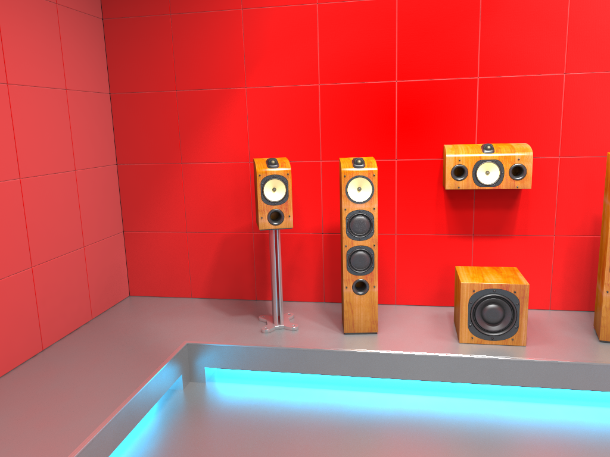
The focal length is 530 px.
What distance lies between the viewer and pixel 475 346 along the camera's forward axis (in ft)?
9.68

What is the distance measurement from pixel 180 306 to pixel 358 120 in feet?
5.88

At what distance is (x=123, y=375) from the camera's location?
273 cm

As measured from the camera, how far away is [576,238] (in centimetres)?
335

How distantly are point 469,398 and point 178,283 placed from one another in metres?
2.18

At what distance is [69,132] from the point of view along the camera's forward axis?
10.8 feet

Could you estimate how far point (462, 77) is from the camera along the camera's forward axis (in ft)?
10.8

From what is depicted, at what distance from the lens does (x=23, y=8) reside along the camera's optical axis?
2.89 m

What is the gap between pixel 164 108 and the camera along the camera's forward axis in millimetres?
3686

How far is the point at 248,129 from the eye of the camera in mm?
3607

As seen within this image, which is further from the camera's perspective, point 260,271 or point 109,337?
point 260,271

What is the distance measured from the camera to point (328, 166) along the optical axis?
140 inches

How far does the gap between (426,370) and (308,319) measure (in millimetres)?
869

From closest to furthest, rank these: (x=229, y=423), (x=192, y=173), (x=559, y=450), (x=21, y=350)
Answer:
(x=559, y=450)
(x=229, y=423)
(x=21, y=350)
(x=192, y=173)

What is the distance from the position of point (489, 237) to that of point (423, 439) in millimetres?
1474

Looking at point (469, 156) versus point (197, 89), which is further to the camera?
point (197, 89)

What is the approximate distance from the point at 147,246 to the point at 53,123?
1136 millimetres

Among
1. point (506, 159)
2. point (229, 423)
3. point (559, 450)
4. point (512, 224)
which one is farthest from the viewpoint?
point (512, 224)

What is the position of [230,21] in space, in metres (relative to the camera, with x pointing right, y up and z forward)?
(-0.49, 1.37, 3.49)

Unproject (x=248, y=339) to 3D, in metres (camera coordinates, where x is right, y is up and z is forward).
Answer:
(-0.33, -0.66, 3.14)

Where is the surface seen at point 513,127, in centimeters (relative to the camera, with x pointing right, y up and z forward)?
(130, 63, 329)

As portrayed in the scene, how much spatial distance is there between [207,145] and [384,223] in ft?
4.39

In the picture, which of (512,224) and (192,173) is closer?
(512,224)
